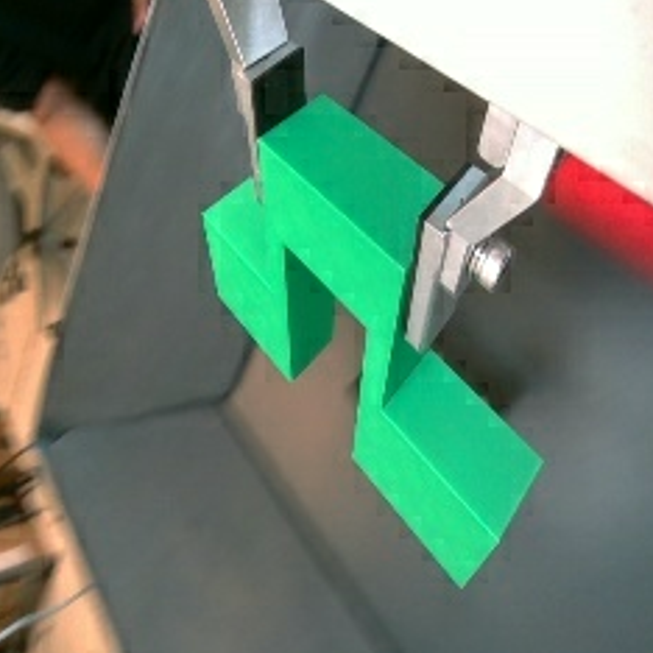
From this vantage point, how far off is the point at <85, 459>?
Looks like 52.8 cm.
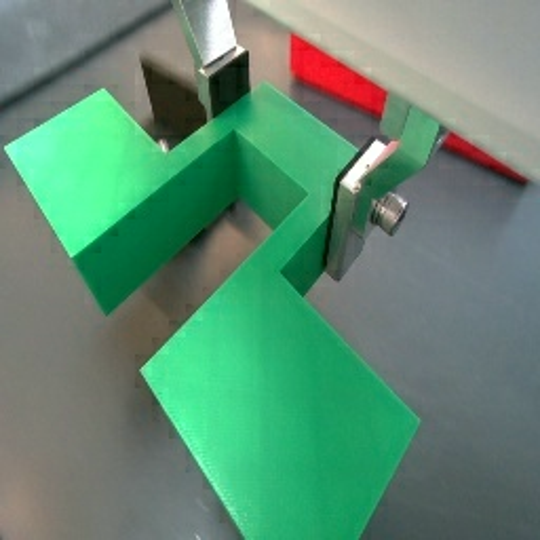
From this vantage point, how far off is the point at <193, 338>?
Looks like 10.1 cm.
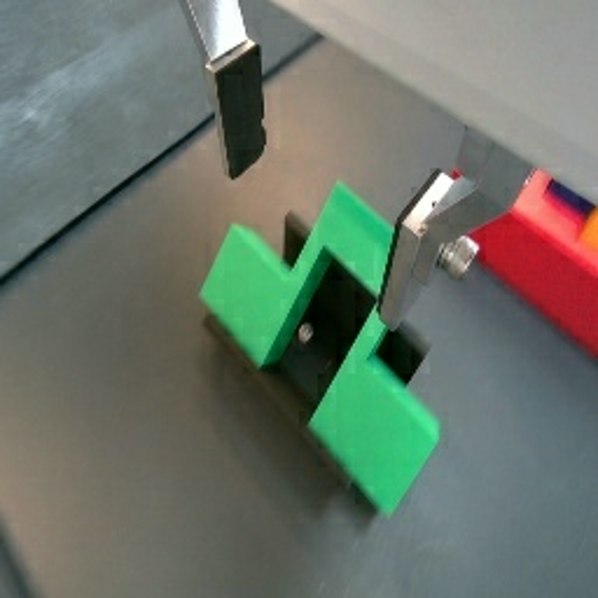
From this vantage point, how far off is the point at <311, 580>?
Looks like 21.7 cm.
